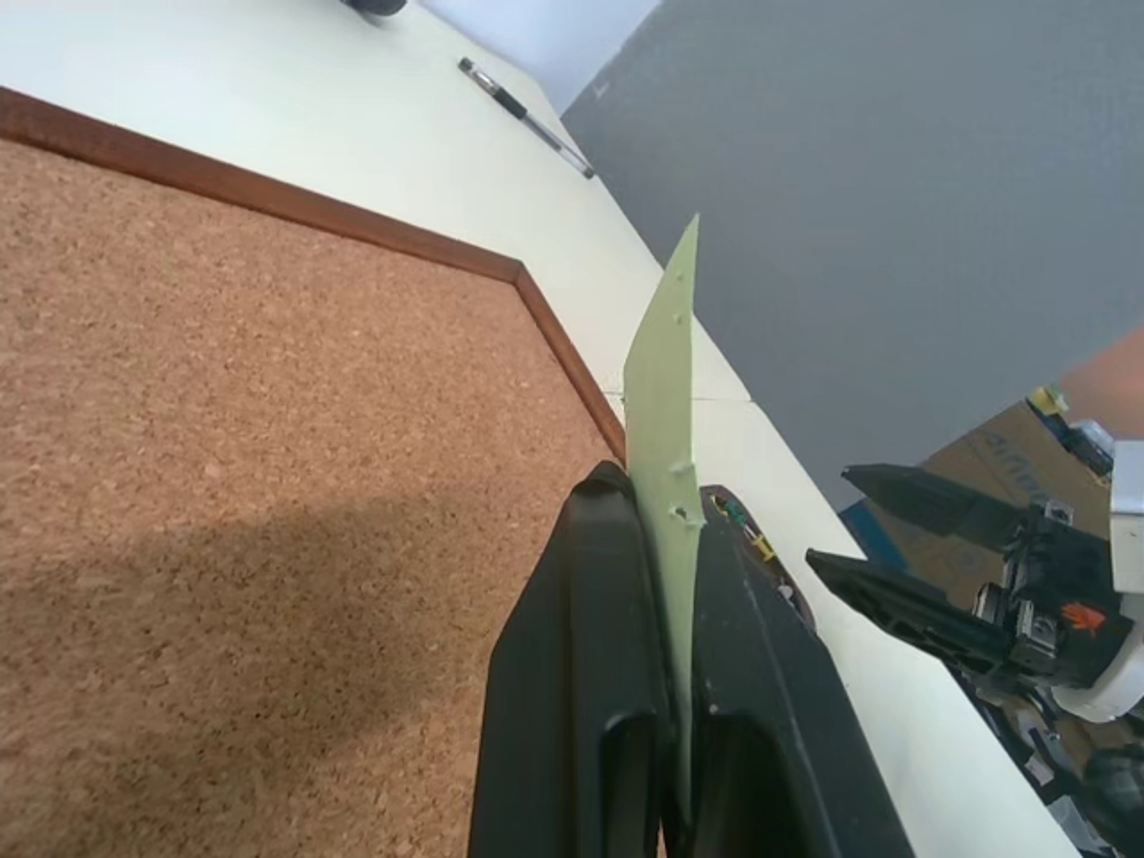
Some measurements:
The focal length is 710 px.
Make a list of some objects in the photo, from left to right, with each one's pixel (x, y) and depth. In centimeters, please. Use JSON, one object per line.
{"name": "cork board", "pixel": [277, 497], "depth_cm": 16.2}
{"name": "black pen", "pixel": [503, 97], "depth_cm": 57.1}

